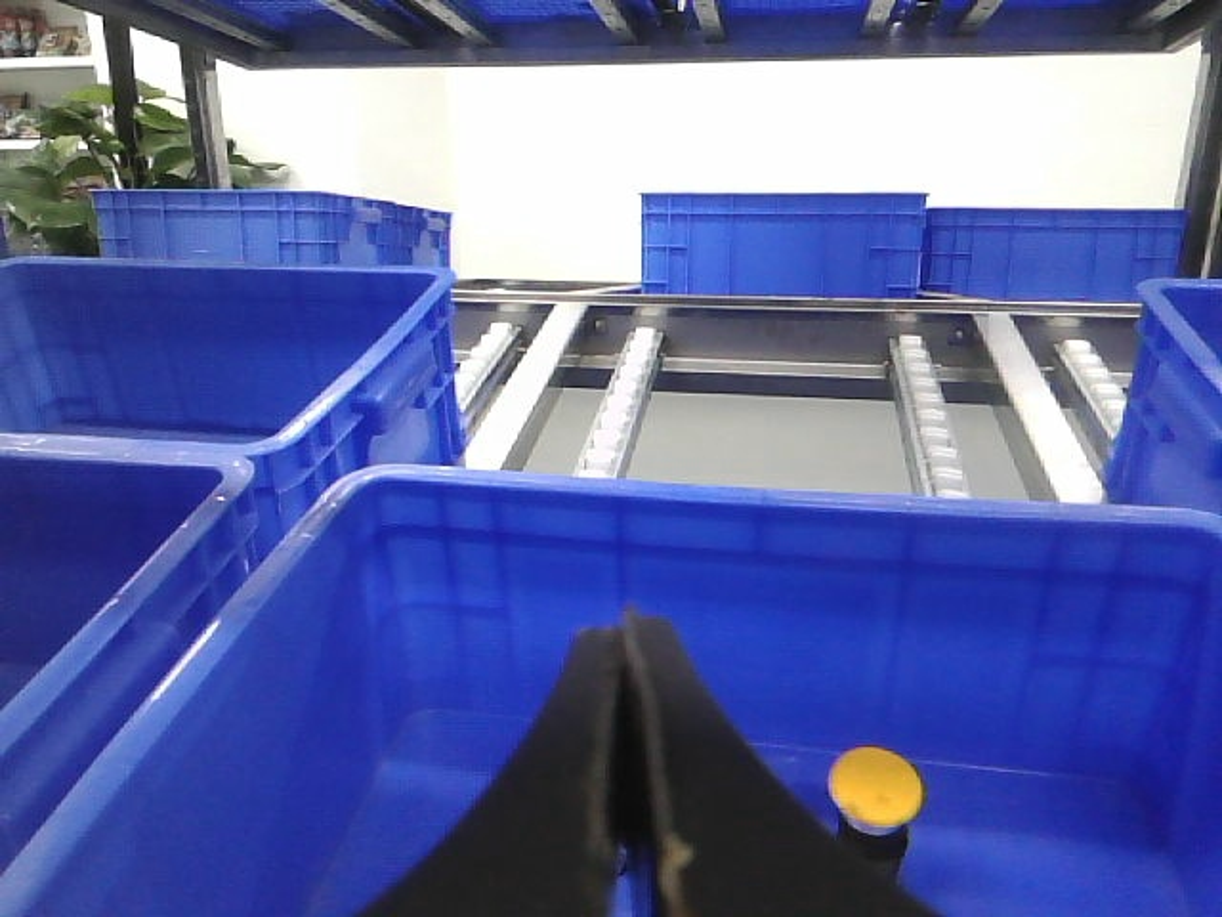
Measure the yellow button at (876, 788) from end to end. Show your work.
Physical span ≈ 3.9 cm
Edges: (829, 788), (923, 788)
Span in the image = 923 − 829 = 94 px
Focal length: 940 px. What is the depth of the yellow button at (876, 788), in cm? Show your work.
Depth = focal length × physical span ÷ span in the image = 940 × 3.9 ÷ 94 = 39.0 cm
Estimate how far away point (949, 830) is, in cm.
47.4
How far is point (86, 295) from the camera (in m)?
0.846
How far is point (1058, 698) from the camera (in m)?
0.475
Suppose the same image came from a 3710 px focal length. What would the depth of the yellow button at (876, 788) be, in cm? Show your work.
Depth = focal length × physical span ÷ span in the image = 3710 × 3.9 ÷ 94 = 153.9 cm
